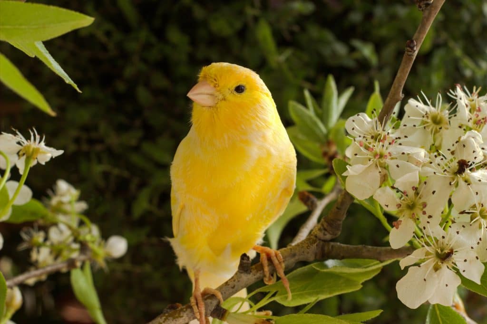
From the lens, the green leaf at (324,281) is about 34 centimetres away.
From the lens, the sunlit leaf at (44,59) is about 28 centimetres away.
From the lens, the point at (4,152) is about 33 centimetres away.
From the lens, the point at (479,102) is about 33 centimetres away.
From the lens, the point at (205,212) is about 35 centimetres away.
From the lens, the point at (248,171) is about 34 centimetres away.
